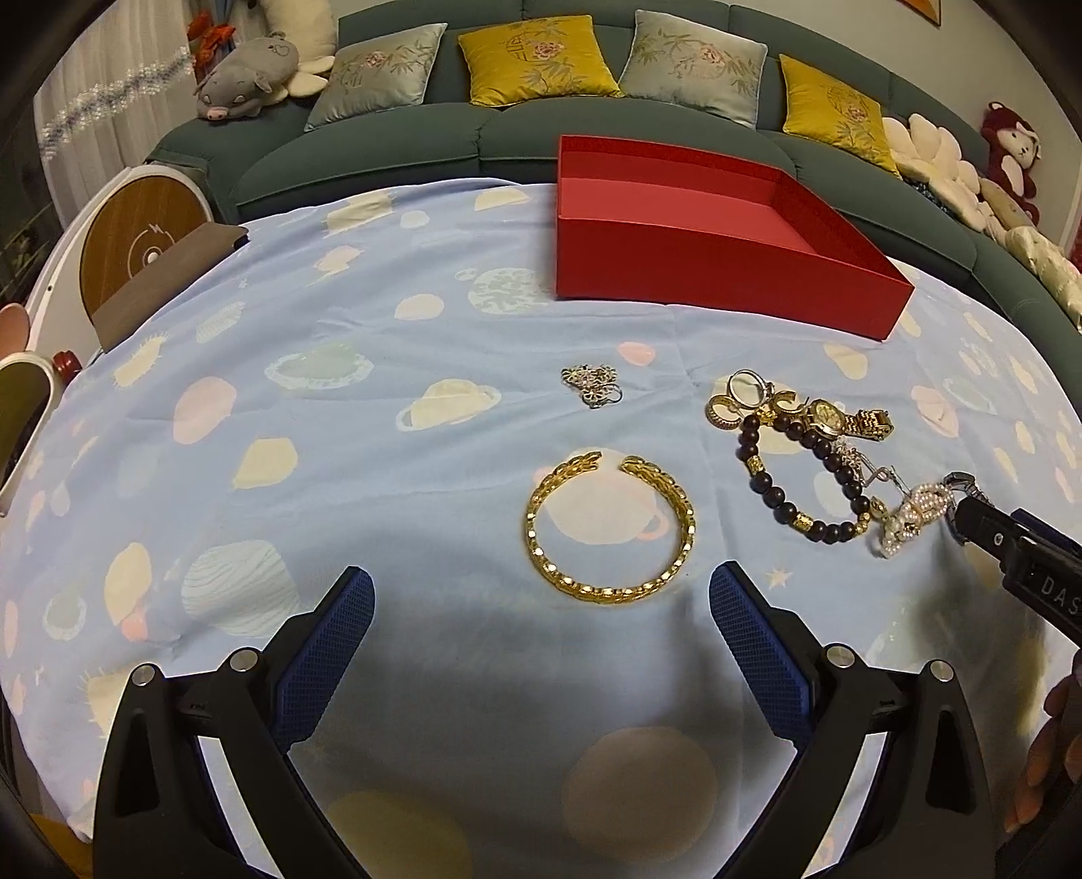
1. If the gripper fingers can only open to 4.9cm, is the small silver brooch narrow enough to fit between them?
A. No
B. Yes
B
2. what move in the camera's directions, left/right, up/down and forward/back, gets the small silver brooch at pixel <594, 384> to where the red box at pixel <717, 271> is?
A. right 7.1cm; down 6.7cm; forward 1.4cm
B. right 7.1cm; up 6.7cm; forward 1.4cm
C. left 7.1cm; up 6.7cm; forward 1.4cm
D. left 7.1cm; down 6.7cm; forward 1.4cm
B
